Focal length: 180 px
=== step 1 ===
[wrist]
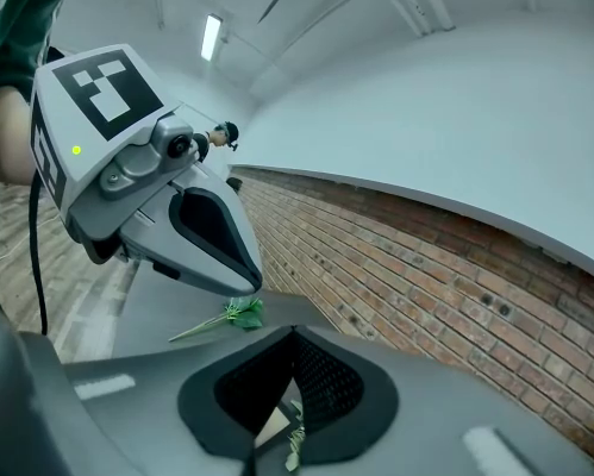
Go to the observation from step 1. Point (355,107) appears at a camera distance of 1.022 m.
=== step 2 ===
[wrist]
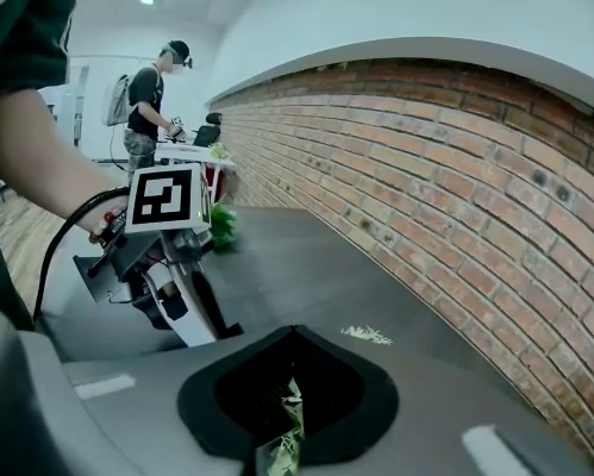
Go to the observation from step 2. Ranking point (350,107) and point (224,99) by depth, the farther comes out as point (224,99).
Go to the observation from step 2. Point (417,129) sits 0.432 m from the camera.
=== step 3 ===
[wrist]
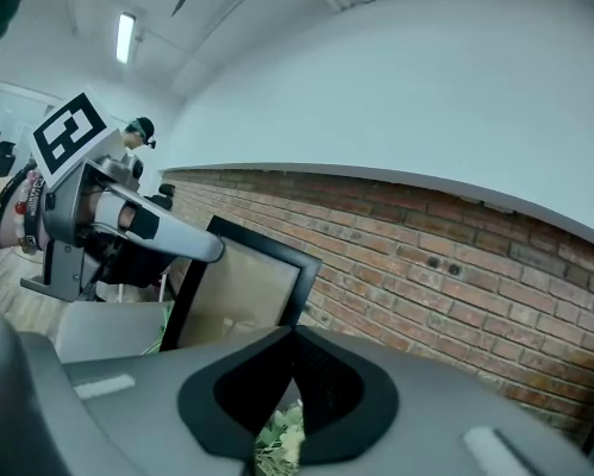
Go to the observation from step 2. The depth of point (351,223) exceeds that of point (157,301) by 0.519 m.
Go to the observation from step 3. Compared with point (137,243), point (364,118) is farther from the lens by 0.464 m.
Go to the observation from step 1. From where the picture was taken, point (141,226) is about 0.088 m away.
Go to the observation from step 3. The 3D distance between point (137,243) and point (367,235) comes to 0.656 m.
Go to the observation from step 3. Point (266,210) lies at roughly 0.993 m from the camera.
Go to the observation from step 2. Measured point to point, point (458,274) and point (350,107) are 0.683 m apart.
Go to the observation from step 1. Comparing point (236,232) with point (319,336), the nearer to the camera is point (319,336).
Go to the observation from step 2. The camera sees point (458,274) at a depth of 0.374 m.
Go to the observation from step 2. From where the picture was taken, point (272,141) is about 1.082 m away.
